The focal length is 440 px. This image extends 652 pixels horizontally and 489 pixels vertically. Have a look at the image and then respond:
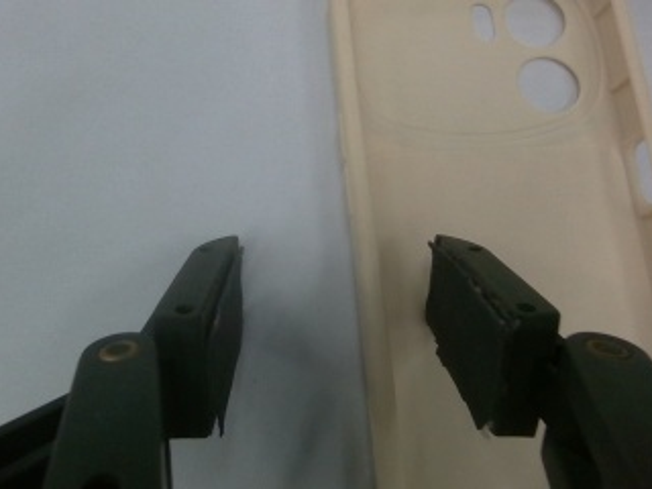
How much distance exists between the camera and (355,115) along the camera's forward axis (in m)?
0.12

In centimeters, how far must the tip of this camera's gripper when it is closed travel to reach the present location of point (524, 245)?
5.1

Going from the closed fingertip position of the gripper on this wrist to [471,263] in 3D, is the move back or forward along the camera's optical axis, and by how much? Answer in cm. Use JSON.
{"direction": "back", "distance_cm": 3.1}

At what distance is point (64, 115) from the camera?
110 mm

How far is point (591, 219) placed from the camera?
4.85 inches

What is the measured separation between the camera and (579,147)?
0.417 feet

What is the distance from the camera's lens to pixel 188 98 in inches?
4.56

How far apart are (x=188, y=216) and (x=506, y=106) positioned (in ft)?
0.30

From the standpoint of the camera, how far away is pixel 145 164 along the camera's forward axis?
111mm

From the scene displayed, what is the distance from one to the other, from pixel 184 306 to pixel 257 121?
0.07m

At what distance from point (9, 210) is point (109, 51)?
5.0 cm

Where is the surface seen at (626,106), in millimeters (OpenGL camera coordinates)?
(82, 38, -127)

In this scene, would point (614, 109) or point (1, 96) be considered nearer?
point (1, 96)

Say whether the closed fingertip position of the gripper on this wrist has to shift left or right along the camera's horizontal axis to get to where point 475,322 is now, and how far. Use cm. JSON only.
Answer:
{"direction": "right", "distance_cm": 2.4}

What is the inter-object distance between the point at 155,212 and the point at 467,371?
80 millimetres

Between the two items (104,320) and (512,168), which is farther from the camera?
(512,168)

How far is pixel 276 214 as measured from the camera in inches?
4.44

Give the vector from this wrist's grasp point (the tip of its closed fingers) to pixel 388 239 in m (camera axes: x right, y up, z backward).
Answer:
(0.015, 0.009, -0.001)

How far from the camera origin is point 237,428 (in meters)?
0.10

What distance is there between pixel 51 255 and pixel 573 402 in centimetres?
11.0

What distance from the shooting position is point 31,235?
4.06 inches

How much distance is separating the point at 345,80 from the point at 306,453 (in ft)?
0.32

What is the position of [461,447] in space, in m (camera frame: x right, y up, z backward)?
(0.032, -0.048, -0.107)

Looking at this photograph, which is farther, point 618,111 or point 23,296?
point 618,111

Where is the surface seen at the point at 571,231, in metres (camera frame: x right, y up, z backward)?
(0.065, 0.004, -0.122)
